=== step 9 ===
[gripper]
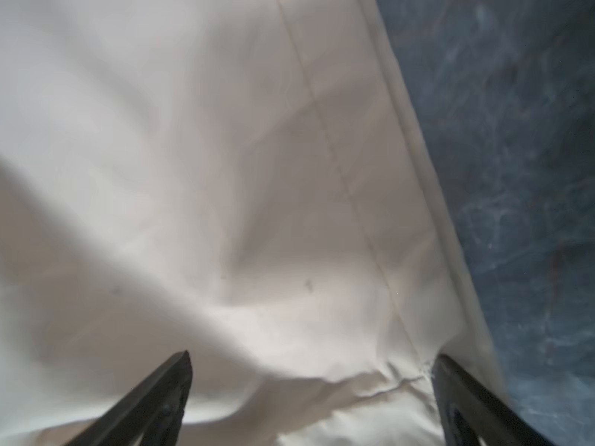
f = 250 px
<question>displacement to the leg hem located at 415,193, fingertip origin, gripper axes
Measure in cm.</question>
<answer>3.7 centimeters to the right, 5.6 centimeters up and 2.1 centimeters forward to reach the leg hem located at 415,193.</answer>
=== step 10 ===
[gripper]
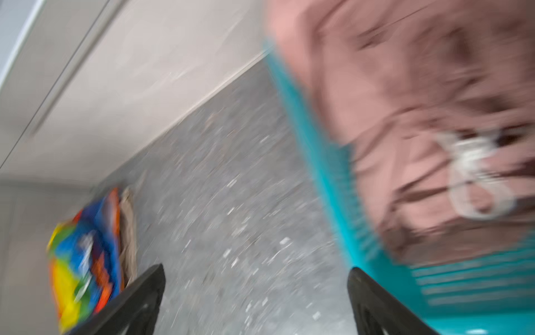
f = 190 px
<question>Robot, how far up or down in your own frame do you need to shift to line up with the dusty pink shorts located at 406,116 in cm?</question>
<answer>Jog 4.2 centimeters up.</answer>
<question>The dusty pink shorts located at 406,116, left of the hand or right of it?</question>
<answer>Right, that's it.</answer>
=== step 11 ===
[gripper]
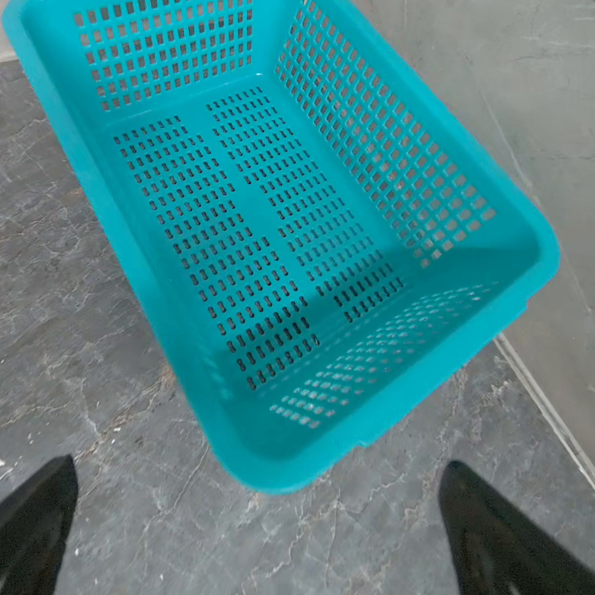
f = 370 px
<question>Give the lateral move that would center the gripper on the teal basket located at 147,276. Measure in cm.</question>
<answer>I'd say 5.8 centimeters to the left.</answer>
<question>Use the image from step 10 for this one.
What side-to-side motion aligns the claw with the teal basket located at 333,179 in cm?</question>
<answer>8.0 centimeters to the right.</answer>
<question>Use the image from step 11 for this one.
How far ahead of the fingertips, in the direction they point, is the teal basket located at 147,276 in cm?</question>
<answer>Looks like 11.1 centimeters.</answer>
